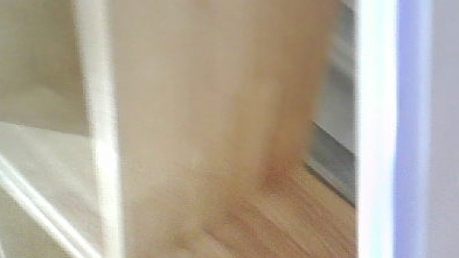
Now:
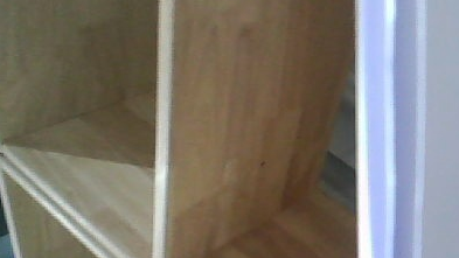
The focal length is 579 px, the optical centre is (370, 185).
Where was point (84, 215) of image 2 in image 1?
[43, 195]
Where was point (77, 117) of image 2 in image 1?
[42, 84]
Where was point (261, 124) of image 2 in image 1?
[228, 101]
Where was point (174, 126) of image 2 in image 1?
[115, 107]
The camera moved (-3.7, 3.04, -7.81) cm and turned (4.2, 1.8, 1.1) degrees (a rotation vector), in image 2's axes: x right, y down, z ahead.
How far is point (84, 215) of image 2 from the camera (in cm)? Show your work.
Same point in image 1: (43, 195)
Lens distortion: small
Corrected for the turn = (43, 195) rotated by (-4.2, -1.8, -1.1) degrees = (18, 245)
Disparity in x = 18 - 84 = -66 px
Pixels from centre = 18 - 370 = -352 px
Depth = (focal length · move right - pixels from centre · move ahead) / disparity = (579 · (-3.7) - (-352) · (-7.81)) / (-66) = (-2142.3 - 2749.12) / (-66) = -4891.42 / (-66) = 74.1 cm
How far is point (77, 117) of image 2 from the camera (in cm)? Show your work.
Same point in image 1: (42, 84)
Lens distortion: too large to triangulate
Estimated depth ≈ 85.4 cm
